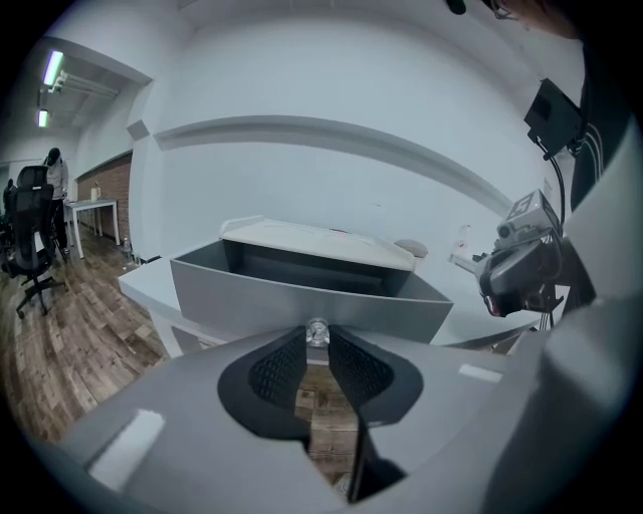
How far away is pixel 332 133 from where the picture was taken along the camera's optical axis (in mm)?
917

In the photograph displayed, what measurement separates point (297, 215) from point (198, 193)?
0.96 m

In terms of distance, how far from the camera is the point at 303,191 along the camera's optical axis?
1.07 metres

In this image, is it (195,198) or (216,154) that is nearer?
(216,154)

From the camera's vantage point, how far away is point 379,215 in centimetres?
109.5

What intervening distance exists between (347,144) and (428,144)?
576 millimetres

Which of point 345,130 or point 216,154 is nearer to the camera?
point 345,130

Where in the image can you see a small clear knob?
(316, 330)

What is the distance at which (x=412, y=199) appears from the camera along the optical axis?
1036mm

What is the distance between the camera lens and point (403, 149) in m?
0.91

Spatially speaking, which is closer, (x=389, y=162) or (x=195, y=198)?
(x=389, y=162)

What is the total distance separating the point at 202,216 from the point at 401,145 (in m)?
1.74

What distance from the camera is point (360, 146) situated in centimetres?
93.8

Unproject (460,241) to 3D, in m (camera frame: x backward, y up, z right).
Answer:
(-1.082, 0.133, 1.253)

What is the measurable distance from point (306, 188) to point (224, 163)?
2.437ft

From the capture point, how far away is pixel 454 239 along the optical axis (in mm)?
1111

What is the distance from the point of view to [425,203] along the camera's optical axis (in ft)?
3.40

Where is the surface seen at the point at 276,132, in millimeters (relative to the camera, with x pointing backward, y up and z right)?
(-930, 938, -337)
